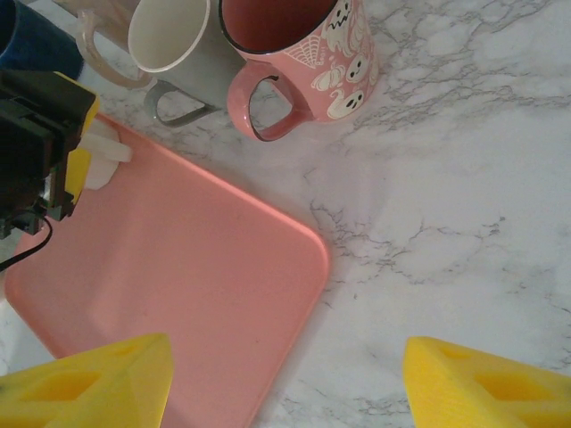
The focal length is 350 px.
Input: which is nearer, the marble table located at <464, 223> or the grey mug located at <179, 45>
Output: The nearer one is the marble table.
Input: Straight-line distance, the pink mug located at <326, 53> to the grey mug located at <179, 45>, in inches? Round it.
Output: It comes to 6 inches.
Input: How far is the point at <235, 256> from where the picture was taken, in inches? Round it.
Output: It's roughly 13 inches from the lens.
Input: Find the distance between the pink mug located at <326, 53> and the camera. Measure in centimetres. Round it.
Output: Estimated at 22 centimetres.
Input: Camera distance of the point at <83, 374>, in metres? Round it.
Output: 0.07 metres, roughly.
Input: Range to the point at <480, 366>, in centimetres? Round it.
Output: Maybe 7 centimetres.
